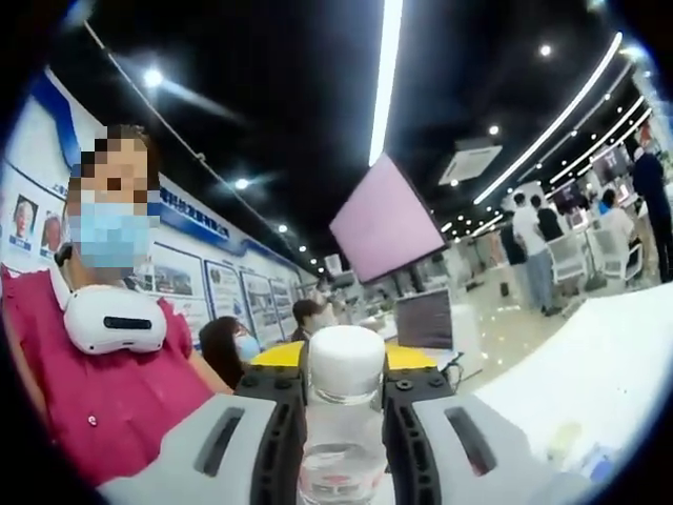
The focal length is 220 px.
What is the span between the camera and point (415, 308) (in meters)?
0.847

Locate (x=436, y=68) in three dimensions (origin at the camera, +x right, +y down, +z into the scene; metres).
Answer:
(0.937, -1.752, 1.505)

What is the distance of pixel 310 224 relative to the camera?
13.277ft

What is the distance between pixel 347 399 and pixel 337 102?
2.187 m

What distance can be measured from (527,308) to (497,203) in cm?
301.8

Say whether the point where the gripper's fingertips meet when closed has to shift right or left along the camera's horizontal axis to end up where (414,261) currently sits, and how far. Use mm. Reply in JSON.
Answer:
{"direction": "right", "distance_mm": 237}

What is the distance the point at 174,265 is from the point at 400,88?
101.17 inches

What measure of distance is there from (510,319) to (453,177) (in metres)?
2.455

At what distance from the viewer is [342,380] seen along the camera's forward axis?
0.087 metres

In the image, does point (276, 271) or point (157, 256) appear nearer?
point (157, 256)

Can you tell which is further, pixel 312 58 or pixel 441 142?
pixel 441 142

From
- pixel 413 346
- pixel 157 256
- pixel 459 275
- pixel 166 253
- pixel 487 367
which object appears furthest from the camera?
pixel 459 275

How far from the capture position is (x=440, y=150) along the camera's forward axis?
112.10 inches

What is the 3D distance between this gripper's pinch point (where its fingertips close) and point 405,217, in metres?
0.608

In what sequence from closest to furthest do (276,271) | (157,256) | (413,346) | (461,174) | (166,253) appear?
1. (413,346)
2. (157,256)
3. (166,253)
4. (461,174)
5. (276,271)

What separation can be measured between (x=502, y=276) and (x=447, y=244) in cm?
428.1

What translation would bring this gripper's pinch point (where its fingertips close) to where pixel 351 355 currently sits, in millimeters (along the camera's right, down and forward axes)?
(-7, -9, -40)

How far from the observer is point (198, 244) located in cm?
184.8

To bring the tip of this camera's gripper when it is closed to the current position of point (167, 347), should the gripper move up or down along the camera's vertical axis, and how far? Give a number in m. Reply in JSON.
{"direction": "down", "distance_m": 0.072}

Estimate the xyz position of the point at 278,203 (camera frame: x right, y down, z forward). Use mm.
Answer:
(-916, -644, 3115)

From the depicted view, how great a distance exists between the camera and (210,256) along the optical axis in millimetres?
2021

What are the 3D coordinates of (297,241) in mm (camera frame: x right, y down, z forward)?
(-905, -131, 4525)

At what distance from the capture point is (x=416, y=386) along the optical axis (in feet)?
0.219

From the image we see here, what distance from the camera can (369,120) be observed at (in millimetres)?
2061

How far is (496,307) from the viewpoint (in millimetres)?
3445

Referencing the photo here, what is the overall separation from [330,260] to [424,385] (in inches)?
187.19

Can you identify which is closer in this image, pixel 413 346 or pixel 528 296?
pixel 413 346
